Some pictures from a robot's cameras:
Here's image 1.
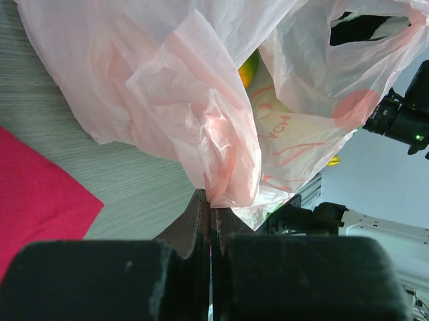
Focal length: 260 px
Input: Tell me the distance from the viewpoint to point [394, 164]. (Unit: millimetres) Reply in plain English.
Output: 784 mm from the camera.
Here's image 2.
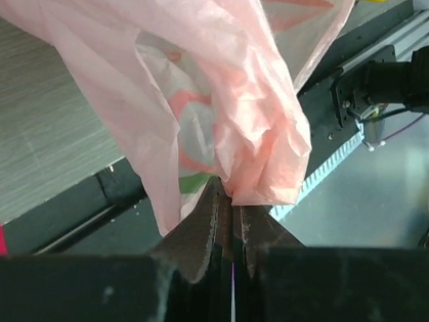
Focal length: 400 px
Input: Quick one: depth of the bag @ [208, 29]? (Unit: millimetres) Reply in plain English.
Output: Depth: 114 mm.
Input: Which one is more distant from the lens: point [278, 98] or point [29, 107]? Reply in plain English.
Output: I'd go with point [29, 107].
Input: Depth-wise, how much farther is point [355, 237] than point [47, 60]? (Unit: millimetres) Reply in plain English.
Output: About 360 mm.
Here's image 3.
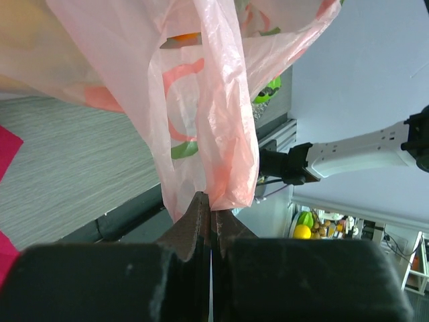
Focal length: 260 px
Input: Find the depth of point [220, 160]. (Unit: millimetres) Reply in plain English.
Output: 110 mm.
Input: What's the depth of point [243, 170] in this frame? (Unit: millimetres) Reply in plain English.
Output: Depth: 108 mm.
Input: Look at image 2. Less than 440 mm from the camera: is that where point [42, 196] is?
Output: yes
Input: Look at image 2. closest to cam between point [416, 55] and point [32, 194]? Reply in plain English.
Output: It looks like point [32, 194] is nearer.
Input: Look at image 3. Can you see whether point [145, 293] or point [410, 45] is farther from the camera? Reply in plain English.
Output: Point [410, 45] sits farther back.
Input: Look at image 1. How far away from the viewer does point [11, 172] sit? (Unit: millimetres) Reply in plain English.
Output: Close to 211 mm.
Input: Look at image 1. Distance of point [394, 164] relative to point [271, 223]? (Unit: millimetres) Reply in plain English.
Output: ~455 mm
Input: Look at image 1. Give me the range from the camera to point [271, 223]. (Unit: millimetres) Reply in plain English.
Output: Around 632 mm.
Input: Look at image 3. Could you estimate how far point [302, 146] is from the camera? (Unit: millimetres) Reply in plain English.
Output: It's 602 mm away.
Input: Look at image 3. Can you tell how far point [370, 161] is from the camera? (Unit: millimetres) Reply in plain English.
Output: About 474 mm.
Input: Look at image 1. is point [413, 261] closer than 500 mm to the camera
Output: no
